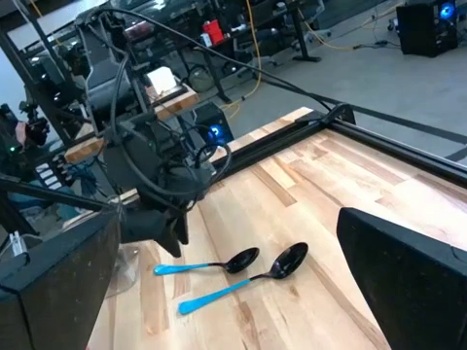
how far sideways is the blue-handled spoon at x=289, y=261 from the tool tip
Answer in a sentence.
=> The side offset from the fingertips to the blue-handled spoon at x=289, y=261 works out to 10 centimeters to the right.
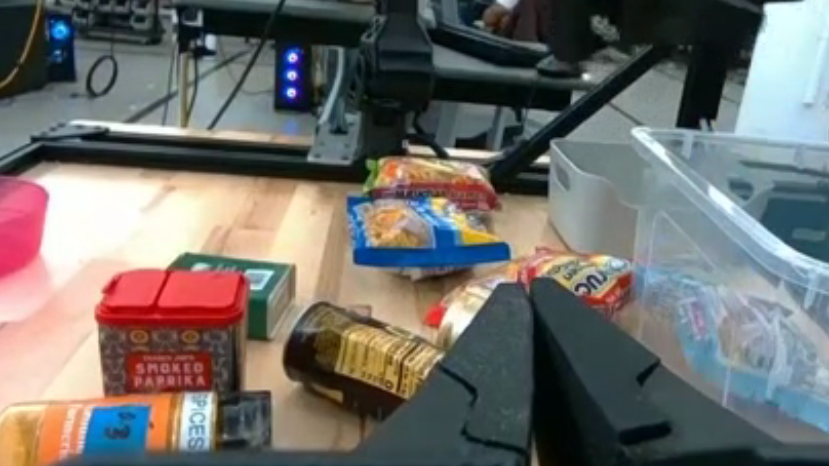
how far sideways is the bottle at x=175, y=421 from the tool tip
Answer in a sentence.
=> The side offset from the fingertips to the bottle at x=175, y=421 works out to 13 centimeters to the left.
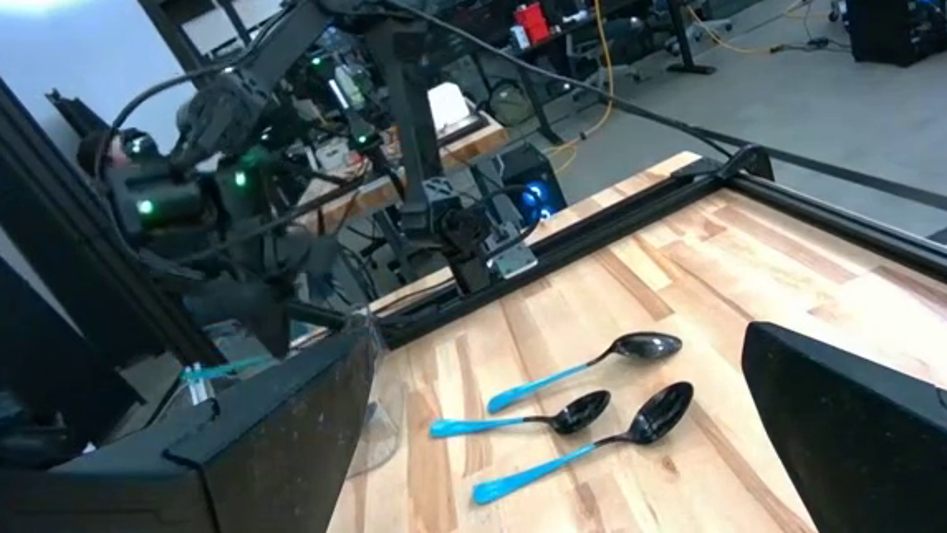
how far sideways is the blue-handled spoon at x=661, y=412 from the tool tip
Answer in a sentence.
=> The side offset from the fingertips to the blue-handled spoon at x=661, y=412 works out to 10 centimeters to the right.
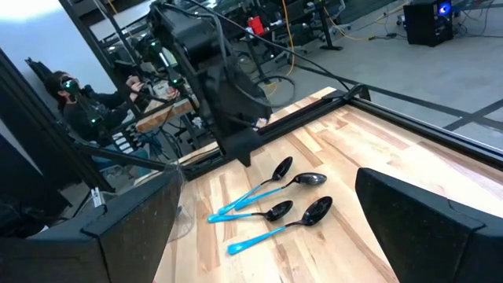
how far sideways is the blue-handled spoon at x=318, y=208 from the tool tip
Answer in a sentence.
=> The side offset from the fingertips to the blue-handled spoon at x=318, y=208 works out to 11 centimeters to the right.
